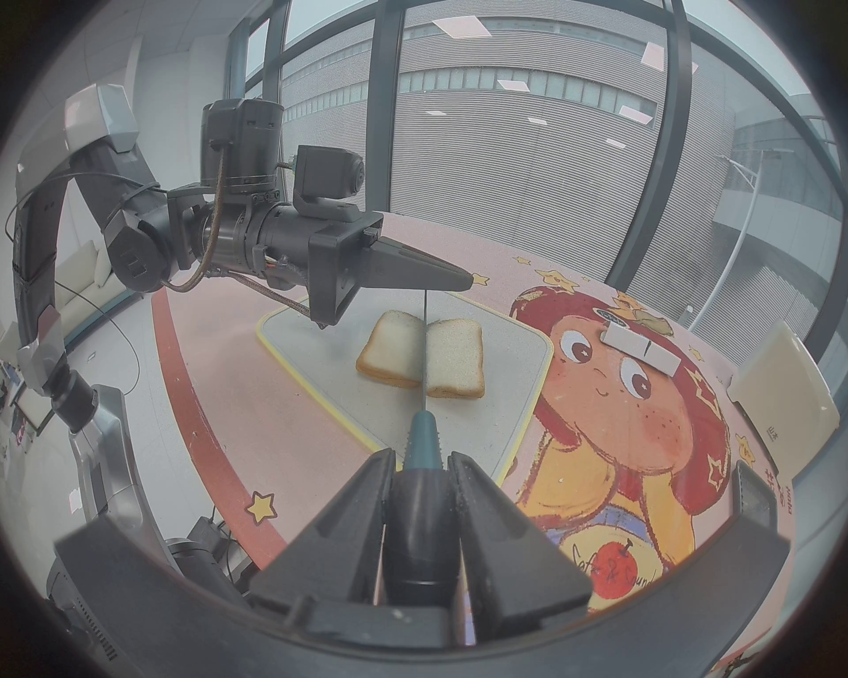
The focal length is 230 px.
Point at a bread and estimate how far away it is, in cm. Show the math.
Location: (450, 358)
Edges: (426, 358), (483, 358)
Span in the image = 483 - 426 = 57 px
Physical span ≈ 4.6 cm
Distance from the camera = focal length · physical span / span in the image = 230 · 4.6 / 57 = 18.6 cm
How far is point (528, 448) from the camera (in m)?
0.141
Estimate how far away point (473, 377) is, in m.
0.168
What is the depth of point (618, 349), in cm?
23.1
